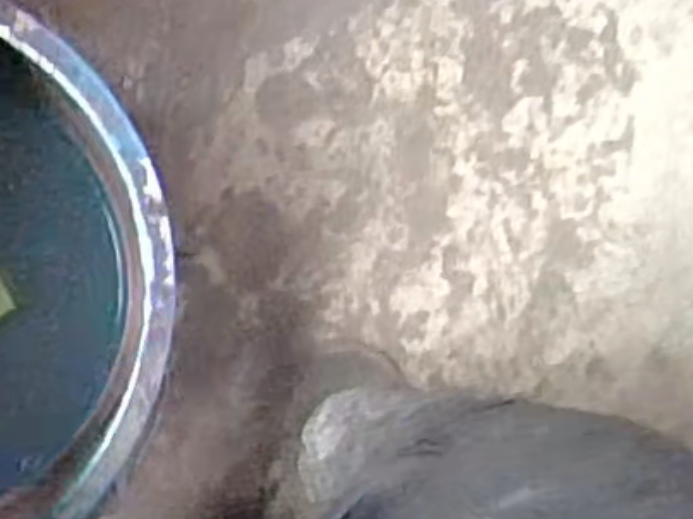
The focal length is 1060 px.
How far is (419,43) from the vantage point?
671mm

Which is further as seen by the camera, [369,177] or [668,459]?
[369,177]

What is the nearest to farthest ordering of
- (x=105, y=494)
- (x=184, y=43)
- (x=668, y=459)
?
(x=668, y=459)
(x=105, y=494)
(x=184, y=43)

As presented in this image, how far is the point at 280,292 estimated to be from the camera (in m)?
0.670

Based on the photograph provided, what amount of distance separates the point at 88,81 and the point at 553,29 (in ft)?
1.125

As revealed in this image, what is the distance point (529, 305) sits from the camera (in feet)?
2.277

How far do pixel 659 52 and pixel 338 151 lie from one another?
20.5 cm

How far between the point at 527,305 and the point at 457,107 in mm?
134

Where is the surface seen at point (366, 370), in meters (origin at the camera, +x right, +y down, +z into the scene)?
(0.012, 0.071, 0.675)

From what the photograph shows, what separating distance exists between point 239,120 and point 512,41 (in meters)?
0.175

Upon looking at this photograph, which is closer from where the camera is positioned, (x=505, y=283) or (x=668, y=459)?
(x=668, y=459)

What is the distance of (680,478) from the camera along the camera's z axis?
25.5cm

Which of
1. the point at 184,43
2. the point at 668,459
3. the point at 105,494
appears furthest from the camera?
the point at 184,43

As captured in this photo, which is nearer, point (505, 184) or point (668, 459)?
point (668, 459)

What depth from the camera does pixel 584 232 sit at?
68.9cm

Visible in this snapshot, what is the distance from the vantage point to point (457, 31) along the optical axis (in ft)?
2.207

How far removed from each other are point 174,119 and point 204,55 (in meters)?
0.043

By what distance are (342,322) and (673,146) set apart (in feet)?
0.750

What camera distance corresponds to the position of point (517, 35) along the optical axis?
0.677 metres

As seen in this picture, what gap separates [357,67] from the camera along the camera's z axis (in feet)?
2.202

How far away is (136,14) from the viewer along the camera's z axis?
655 millimetres

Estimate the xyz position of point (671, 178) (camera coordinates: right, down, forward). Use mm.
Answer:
(199, -49, 682)

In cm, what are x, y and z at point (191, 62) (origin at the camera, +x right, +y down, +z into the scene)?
(-9.6, -12.2, 65.9)
